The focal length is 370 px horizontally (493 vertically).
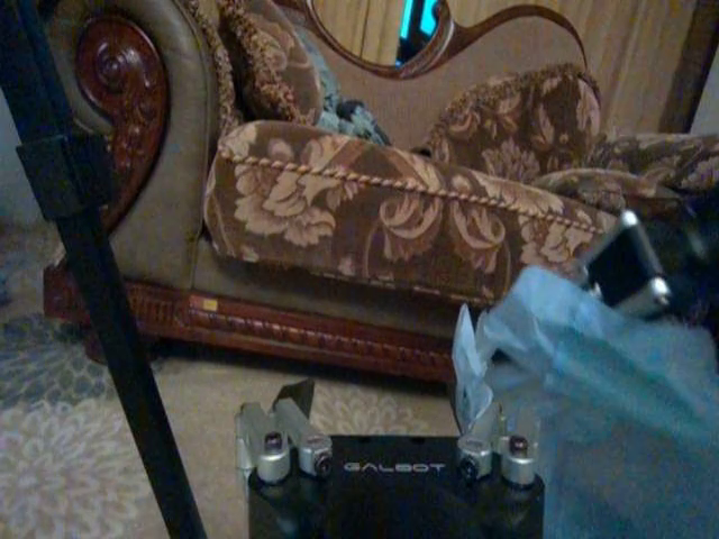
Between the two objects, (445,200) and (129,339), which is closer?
(129,339)

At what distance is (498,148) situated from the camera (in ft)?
4.620

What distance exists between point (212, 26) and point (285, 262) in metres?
0.380

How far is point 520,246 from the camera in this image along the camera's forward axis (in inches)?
31.82

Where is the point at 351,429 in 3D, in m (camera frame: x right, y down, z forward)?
(-0.031, 0.261, 0.819)

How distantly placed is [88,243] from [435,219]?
0.640 m

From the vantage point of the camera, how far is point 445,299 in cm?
79.2

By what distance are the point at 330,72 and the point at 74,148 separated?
1.360 m

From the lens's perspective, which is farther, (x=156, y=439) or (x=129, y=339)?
(x=156, y=439)

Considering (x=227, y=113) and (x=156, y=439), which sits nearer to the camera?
(x=156, y=439)

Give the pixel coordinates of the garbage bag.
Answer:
(595,383)

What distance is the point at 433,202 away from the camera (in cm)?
75.9

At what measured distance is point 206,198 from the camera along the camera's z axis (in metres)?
0.695

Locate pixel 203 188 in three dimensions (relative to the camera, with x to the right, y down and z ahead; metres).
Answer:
(-0.324, -0.130, 0.732)

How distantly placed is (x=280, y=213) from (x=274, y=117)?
7.93 inches

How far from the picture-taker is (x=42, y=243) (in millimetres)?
1156

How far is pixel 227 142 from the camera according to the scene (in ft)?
2.265

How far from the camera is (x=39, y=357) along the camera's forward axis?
2.479 ft
